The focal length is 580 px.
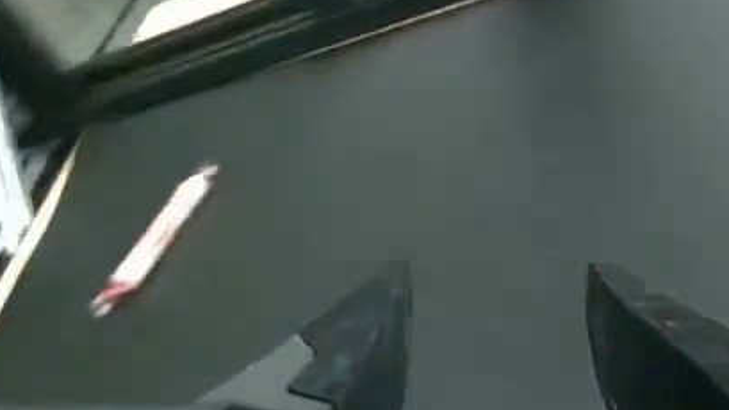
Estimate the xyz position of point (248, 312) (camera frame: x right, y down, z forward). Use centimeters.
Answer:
(-4.9, 4.7, 26.2)

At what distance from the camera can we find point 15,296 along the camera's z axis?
346mm

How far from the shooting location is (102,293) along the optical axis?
0.31 meters

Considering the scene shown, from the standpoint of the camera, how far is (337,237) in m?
0.27

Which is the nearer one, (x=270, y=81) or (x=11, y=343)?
(x=11, y=343)

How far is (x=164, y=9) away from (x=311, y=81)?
0.791ft

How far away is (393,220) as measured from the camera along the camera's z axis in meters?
0.26

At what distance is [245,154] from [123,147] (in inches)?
4.51

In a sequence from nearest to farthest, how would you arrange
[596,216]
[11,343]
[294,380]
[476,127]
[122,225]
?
[294,380], [596,216], [476,127], [11,343], [122,225]

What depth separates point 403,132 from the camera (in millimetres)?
300

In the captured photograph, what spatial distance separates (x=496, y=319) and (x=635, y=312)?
5.21 inches

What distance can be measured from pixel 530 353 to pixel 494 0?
0.24 m

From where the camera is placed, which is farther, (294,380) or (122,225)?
(122,225)

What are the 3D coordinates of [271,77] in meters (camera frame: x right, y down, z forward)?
(-0.060, -0.086, 0.397)

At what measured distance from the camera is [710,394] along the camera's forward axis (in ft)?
0.20

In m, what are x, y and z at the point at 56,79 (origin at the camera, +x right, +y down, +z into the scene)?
(-0.219, -0.091, 0.446)

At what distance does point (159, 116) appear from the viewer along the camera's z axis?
1.388ft

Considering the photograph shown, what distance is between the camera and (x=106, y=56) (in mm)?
476

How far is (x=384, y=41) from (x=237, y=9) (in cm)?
13.4

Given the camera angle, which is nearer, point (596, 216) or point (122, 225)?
point (596, 216)

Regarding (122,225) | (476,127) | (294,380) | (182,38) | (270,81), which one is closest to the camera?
(294,380)

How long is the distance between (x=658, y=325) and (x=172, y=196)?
0.31 meters

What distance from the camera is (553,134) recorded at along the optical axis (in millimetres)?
256
